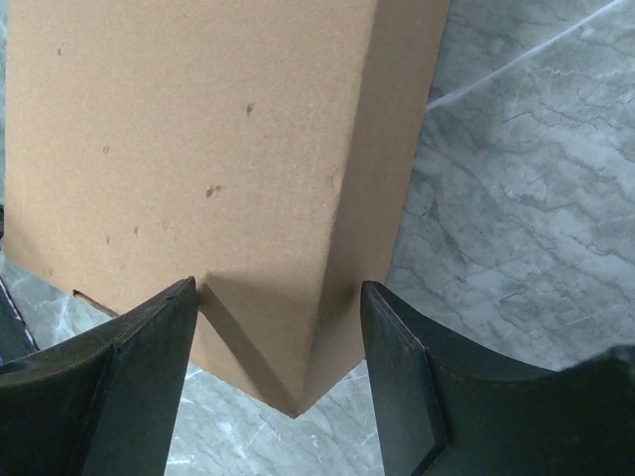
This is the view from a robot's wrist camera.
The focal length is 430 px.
The real-world distance between the spot at x=311, y=363 and the spot at x=544, y=79 is approximately 12.2 centimeters.
From where the picture was taken, the spot at x=544, y=79 is about 14.8 centimeters away.
The segment joining the spot at x=433, y=336 and the spot at x=514, y=173 has a length of 9.0 centimeters.
From the viewpoint of this photo, the spot at x=433, y=336 is 9.2 centimeters away.
Between the spot at x=311, y=363 and the spot at x=447, y=31, the one closer to the camera is the spot at x=311, y=363.
The spot at x=88, y=151 is at a depth of 17.1 centimeters.
The camera is separated from the spot at x=514, y=173 by 15.6 centimeters.
Along the camera's viewing axis, the spot at x=432, y=221 is 17.2 centimeters out.
